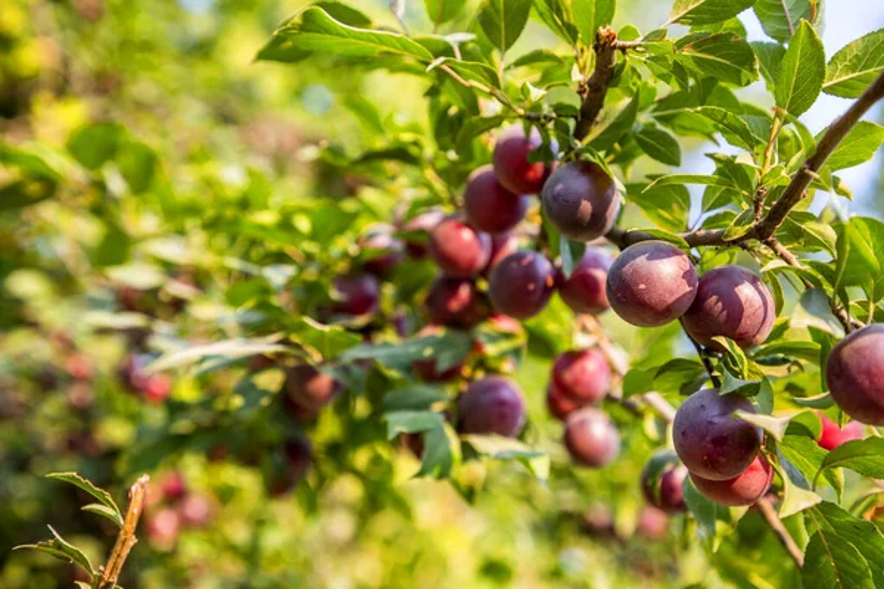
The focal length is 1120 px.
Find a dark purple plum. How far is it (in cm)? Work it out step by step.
Position in the image: (651, 283)
Edge pixels: (609, 299), (694, 270)
Span in the image = √((694 − 609)² + (299 − 270)²) = 90 px
Physical span ≈ 3.2 cm
Depth = focal length × physical span ÷ span in the image = 1120 × 3.2 ÷ 90 = 39.8 cm
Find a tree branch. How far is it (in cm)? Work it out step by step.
Position in the image: (597, 81)
Edge pixels: (581, 140), (612, 28)
Span in the image = √((612 − 581)² + (140 − 28)²) = 116 px
Physical span ≈ 4.5 cm
Depth = focal length × physical span ÷ span in the image = 1120 × 4.5 ÷ 116 = 43.4 cm
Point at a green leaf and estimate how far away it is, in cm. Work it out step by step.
Position in the image: (336, 40)
Edge pixels: (273, 36), (432, 55)
Span in the image = √((432 − 273)² + (55 − 36)²) = 160 px
Physical span ≈ 6.4 cm
Depth = focal length × physical span ÷ span in the image = 1120 × 6.4 ÷ 160 = 44.8 cm
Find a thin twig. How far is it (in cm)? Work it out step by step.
Position in the image: (780, 530)
Edge pixels: (759, 499), (803, 564)
Span in the image = √((803 − 759)² + (564 − 499)²) = 78 px
Physical span ≈ 3.5 cm
Depth = focal length × physical span ÷ span in the image = 1120 × 3.5 ÷ 78 = 50.3 cm
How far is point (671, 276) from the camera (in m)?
0.392
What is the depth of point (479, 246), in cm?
55.6
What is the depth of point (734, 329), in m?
0.392
